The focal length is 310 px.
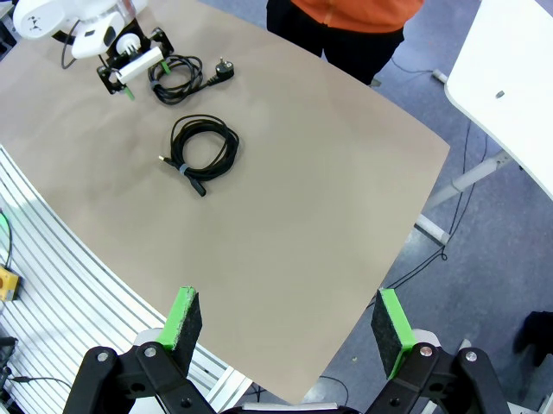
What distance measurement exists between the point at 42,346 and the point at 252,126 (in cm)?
73.4

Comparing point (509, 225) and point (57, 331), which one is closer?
point (57, 331)

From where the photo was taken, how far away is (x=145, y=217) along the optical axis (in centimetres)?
52.4

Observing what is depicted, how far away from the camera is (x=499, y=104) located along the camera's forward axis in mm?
652

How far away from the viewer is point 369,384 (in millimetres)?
1300

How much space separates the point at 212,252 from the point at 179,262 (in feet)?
0.200

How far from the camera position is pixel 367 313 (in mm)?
1384

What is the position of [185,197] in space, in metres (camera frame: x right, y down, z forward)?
(-0.161, -0.029, 0.537)

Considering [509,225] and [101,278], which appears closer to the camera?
[101,278]

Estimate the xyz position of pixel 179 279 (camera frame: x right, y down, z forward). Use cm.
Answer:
(-16.4, 11.0, 50.3)

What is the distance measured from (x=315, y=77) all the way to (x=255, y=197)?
0.957 feet

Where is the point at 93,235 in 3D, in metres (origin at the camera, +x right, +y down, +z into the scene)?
(-0.337, 0.038, 0.511)

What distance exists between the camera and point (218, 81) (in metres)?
0.589

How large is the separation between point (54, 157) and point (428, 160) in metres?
0.779

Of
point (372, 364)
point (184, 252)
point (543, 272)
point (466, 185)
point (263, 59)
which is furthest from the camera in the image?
point (543, 272)

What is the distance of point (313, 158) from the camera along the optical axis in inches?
22.30

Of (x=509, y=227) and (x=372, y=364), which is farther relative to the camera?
(x=509, y=227)

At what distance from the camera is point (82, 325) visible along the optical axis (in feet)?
1.965

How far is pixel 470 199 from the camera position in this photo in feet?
5.023

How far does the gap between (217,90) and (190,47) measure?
14.9cm

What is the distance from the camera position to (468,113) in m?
0.638

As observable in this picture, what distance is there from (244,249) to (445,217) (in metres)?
1.363

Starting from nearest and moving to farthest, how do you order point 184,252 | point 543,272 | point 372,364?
1. point 184,252
2. point 372,364
3. point 543,272
